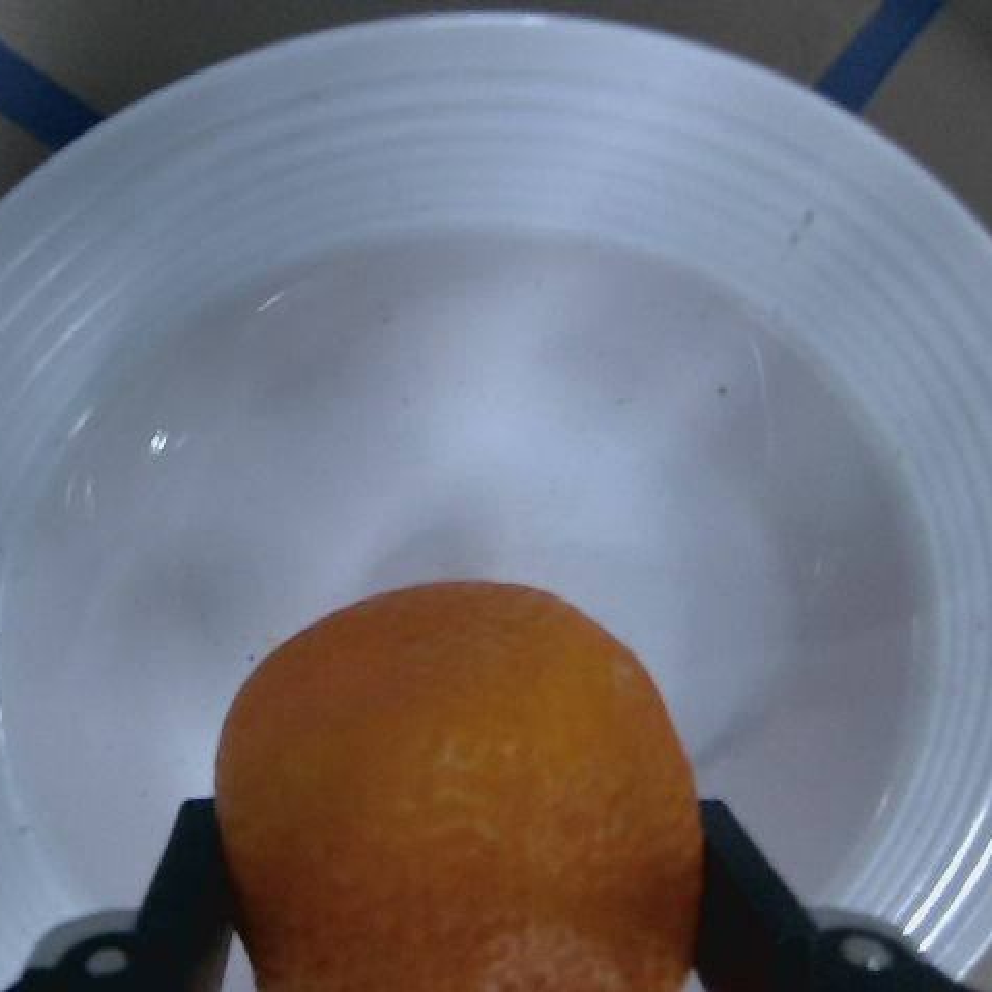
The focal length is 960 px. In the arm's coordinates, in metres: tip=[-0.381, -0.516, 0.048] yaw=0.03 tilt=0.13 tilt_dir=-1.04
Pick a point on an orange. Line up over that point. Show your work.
Orange: pixel (456, 802)
Spot straight below the gripper: (437, 804)
Offset right in the image ≈ -0.002 m
Offset up in the image ≈ 0.026 m
Image right, in the arm's axes = (cos(yaw), sin(yaw)) = (cos(0.03), sin(0.03)) = (1.000, 0.030)
Image up, in the arm's axes = (-sin(yaw), cos(yaw)) = (-0.030, 1.000)
Move = offset right * image right + offset up * image up = -0.002 * (1.000, 0.030) + 0.026 * (-0.030, 1.000) = (-0.003, 0.026) m
Goal = tip + move = (-0.381, -0.516) + (-0.003, 0.026) = (-0.384, -0.490) m
Length of the move = sqrt((-0.003)^2 + 0.026^2) = 0.026 m
Already lined up (within 0.02 m)? 0.026 >= 0.02, so no
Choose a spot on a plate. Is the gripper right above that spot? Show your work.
Plate: pixel (562, 305)
Spot straight below the gripper: (437, 804)
Offset right in the image ≈ 0.023 m
Offset up in the image ≈ 0.086 m
Image right, in the arm's axes = (cos(yaw), sin(yaw)) = (cos(0.03), sin(0.03)) = (1.000, 0.030)
Image up, in the arm's axes = (-sin(yaw), cos(yaw)) = (-0.030, 1.000)
Move = offset right * image right + offset up * image up = 0.023 * (1.000, 0.030) + 0.086 * (-0.030, 1.000) = (0.020, 0.087) m
Goal = tip + move = (-0.381, -0.516) + (0.020, 0.087) = (-0.361, -0.429) m
Length of the move = sqrt(0.020^2 + 0.087^2) = 0.089 m
Lined up (within 0.02 m)? 0.089 >= 0.02, so no
